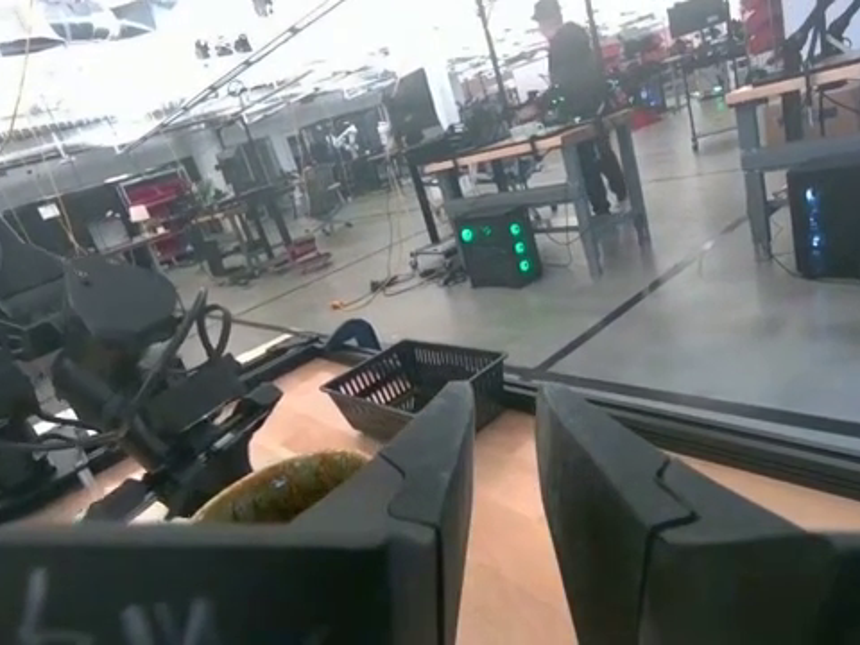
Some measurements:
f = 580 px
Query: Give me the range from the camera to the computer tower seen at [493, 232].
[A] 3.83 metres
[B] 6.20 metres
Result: [A] 3.83 metres
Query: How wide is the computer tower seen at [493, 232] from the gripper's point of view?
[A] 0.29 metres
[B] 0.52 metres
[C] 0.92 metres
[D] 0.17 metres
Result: [B] 0.52 metres
